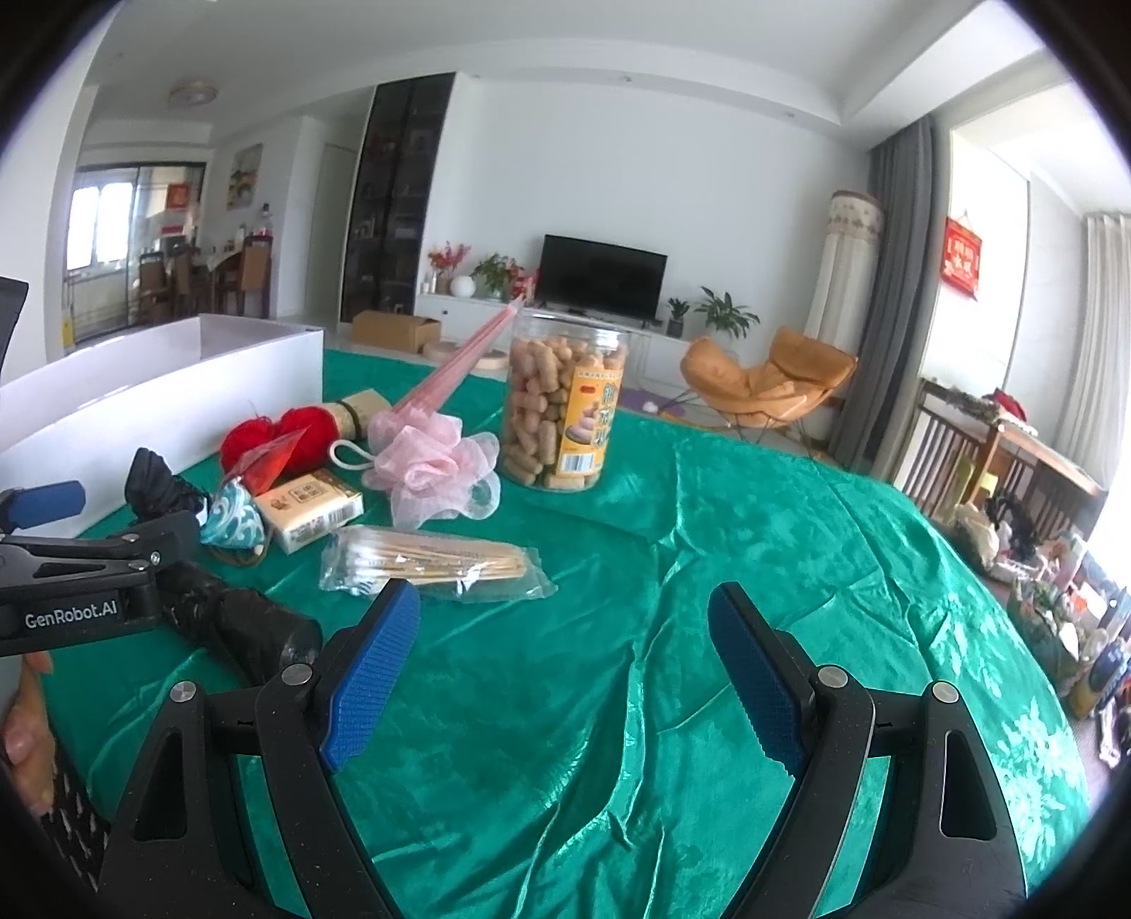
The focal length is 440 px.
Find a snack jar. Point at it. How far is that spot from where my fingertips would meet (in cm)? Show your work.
Where the fingertips would meet: at (563, 589), depth ≈ 12.9 cm
Snack jar: at (567, 365), depth ≈ 35.7 cm
Ahead = object depth - fingertip depth = 35.7 - 12.9 = 22.8 cm
Right of the fingertips ≈ 0.5 cm
Down from the fingertips ≈ -12.3 cm
Straight-line distance = sqrt(ahead^2 + right^2 + down^2) = sqrt(22.8^2 + 0.5^2 + (-12.3)^2) = 25.9 cm
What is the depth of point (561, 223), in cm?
267.3
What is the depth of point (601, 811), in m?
0.14
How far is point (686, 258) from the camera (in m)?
2.56
